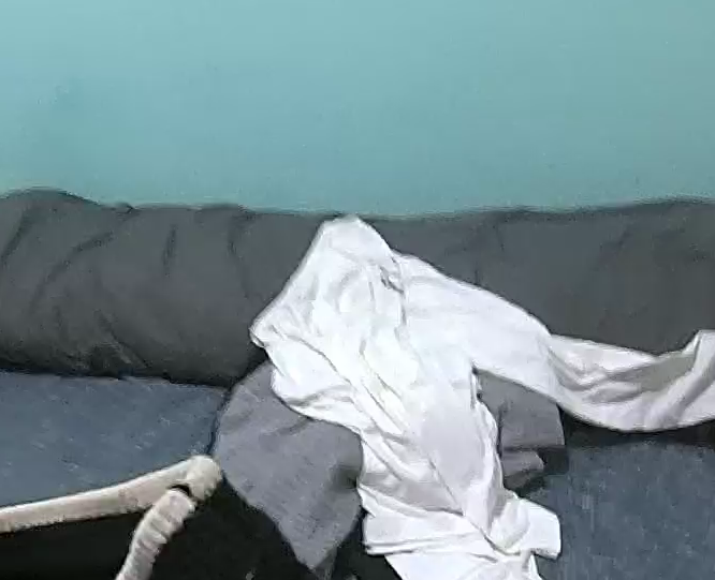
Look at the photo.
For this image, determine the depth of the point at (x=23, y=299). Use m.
About 0.925m
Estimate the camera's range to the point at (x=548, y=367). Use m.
About 0.713m
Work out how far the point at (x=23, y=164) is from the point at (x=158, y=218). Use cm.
About 44.2cm
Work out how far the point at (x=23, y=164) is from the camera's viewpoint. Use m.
About 1.241m
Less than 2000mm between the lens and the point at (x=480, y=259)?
Yes
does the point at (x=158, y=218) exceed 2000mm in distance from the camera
No
